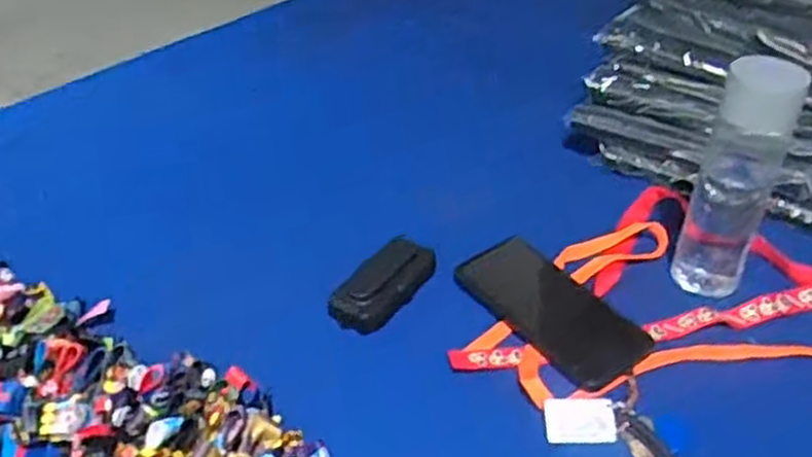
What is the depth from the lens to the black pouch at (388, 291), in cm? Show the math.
Edges: (341, 327), (423, 245)
Real span across the line of sight ~ 10.0 cm
Span in pixels = sqrt((423 - 341)**2 + (327 - 245)**2) = 116 px
Focal length ~ 770 px
Distance = focal length * real span / span in pixels = 770 * 10.0 / 116 = 66.4 cm
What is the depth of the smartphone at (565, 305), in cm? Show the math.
Edges: (481, 252), (625, 374)
Real span across the line of sight ~ 15.7 cm
Span in pixels = sqrt((625 - 481)**2 + (374 - 252)**2) = 189 px
Distance = focal length * real span / span in pixels = 770 * 15.7 / 189 = 64.0 cm
